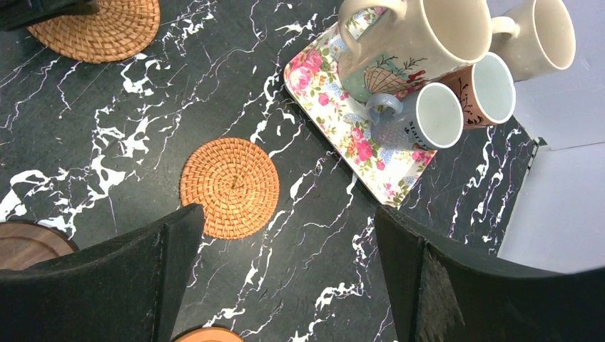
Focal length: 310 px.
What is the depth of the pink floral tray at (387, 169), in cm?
38.1
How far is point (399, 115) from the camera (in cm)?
32.2
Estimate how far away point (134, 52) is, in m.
0.273
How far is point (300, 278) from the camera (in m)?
0.328
